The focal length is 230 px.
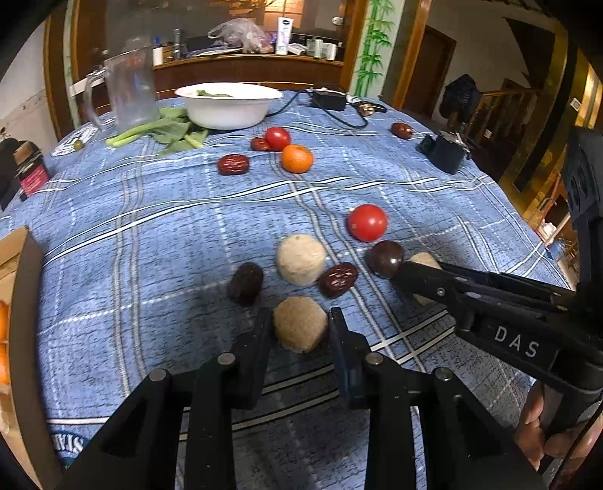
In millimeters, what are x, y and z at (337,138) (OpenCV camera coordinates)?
(52, -163, 296)

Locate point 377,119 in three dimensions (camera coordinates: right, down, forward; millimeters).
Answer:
(159, -280, 405)

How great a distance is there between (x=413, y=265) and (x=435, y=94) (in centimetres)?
490.8

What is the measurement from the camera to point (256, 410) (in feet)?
0.31

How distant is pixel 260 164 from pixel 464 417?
0.25 m

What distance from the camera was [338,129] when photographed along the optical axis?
0.32 m

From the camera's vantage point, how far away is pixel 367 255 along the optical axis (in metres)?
0.17

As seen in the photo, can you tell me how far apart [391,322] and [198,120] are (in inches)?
12.13

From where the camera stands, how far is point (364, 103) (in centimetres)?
43.2

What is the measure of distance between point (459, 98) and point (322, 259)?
10.083ft

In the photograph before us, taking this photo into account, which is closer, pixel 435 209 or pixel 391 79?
pixel 435 209

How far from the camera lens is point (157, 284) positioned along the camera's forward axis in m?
0.13

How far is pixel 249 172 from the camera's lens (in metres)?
0.21

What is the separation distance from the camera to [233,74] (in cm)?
61.4

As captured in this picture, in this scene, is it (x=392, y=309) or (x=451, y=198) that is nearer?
(x=392, y=309)

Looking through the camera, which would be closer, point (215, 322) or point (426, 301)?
point (215, 322)

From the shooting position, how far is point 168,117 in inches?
10.60
